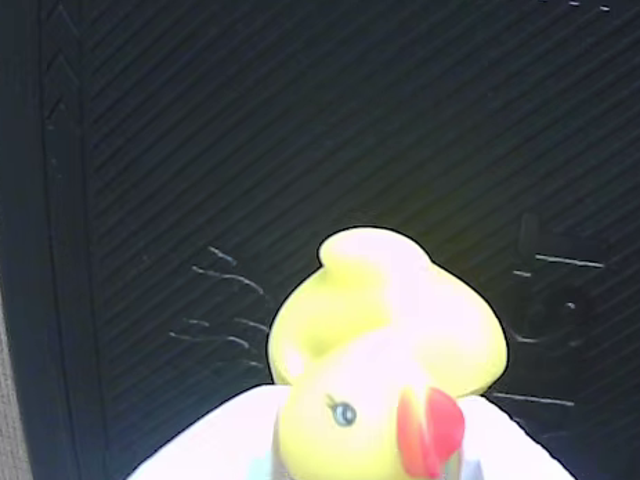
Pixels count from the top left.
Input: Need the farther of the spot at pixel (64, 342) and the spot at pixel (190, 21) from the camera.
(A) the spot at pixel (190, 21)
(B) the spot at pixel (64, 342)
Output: B
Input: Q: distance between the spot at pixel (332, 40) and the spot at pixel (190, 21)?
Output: 0.9 inches
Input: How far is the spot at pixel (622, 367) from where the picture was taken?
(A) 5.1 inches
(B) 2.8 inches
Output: A
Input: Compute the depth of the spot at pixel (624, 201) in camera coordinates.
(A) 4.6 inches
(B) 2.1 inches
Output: A
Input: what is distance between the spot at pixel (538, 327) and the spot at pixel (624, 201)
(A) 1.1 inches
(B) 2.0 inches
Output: A
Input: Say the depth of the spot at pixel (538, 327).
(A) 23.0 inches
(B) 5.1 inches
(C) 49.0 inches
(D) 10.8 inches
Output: B
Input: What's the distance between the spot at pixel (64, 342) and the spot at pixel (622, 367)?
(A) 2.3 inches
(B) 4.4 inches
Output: B
